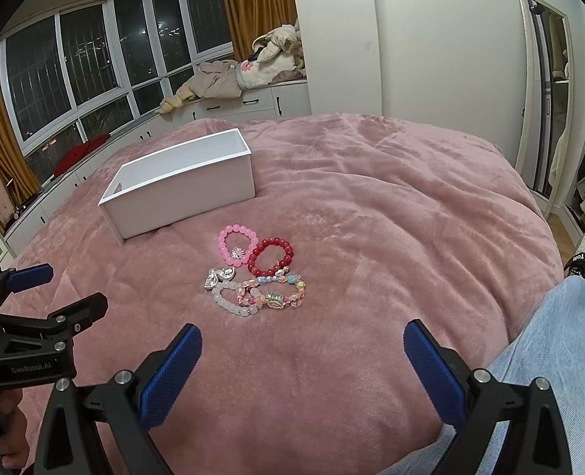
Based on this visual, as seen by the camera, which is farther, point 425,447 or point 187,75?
point 187,75

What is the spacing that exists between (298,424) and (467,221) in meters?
0.33

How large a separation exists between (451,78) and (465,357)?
4.265 feet

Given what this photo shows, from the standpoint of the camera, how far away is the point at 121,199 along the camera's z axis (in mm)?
351

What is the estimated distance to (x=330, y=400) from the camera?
0.591ft

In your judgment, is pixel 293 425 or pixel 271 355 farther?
pixel 271 355

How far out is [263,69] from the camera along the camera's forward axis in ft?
4.56

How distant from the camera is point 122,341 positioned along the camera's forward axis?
257 mm

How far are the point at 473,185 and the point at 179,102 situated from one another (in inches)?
84.46

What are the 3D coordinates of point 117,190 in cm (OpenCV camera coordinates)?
(-36.6, -10.3, 42.0)

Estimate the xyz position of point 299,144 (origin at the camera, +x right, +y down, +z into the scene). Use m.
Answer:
(0.015, -0.226, 0.576)

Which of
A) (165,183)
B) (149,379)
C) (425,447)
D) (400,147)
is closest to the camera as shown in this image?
(149,379)

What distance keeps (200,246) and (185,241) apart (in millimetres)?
37

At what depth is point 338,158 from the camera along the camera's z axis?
48.1 cm

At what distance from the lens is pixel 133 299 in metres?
0.31

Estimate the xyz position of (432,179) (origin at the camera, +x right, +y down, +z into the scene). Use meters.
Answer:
(0.239, -0.104, 0.374)

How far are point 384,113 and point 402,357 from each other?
126.8cm

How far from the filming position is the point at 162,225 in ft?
1.39

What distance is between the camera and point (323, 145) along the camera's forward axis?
0.53 metres

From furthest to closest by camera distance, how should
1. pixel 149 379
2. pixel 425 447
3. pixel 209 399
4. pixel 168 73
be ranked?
pixel 168 73
pixel 209 399
pixel 425 447
pixel 149 379

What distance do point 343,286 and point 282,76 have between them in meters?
1.61

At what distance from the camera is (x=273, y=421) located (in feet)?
0.57

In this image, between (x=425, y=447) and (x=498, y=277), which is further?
(x=498, y=277)
